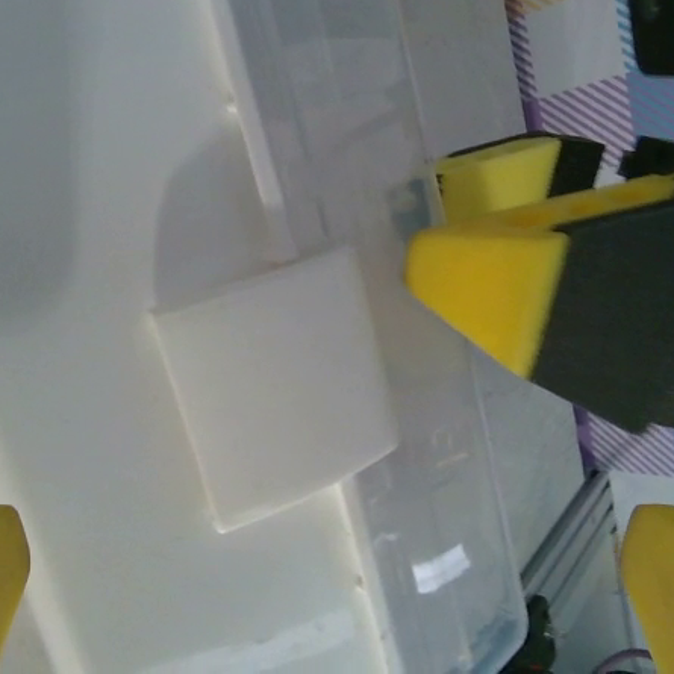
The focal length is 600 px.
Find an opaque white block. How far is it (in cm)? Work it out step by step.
Pixel: (271, 359)
Endpoints: (251, 279), (316, 489)
Apparent size = √((316 - 251)² + (489 - 279)²) = 220 px
True size ≈ 4.9 cm
Depth = focal length × true size / apparent size = 600 × 4.9 / 220 = 13.4 cm
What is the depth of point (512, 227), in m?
0.134
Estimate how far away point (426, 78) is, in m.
0.459
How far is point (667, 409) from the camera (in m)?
0.143
